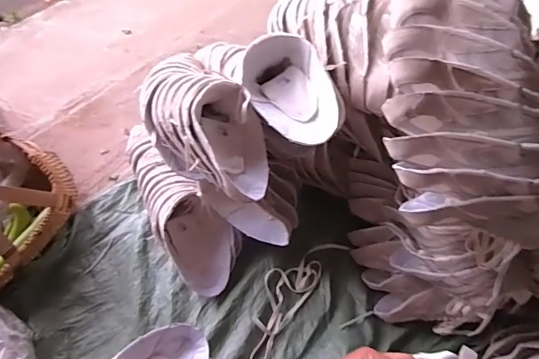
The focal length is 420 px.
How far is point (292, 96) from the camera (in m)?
0.714
